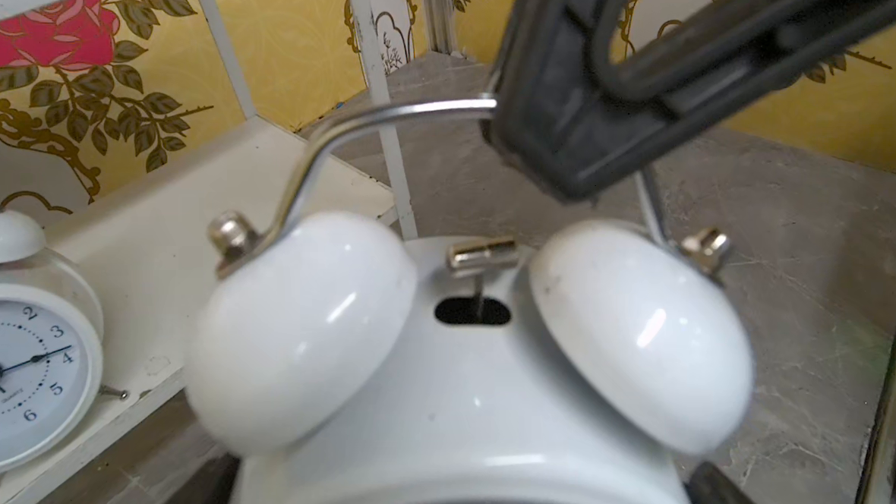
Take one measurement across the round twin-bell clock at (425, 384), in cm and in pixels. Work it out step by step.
True size ≈ 7.8 cm
Edge pixels: (187, 384), (751, 384)
Size in pixels = 751 - 187 = 564 px
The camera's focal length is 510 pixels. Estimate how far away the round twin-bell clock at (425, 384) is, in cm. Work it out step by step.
Depth = focal length * true size / size in pixels = 510 * 7.8 / 564 = 7.1 cm
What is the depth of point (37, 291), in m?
0.199
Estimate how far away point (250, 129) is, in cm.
43.3
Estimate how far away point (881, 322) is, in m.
0.404
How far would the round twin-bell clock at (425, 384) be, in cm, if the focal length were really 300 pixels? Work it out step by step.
Depth = focal length * true size / size in pixels = 300 * 7.8 / 564 = 4.1 cm
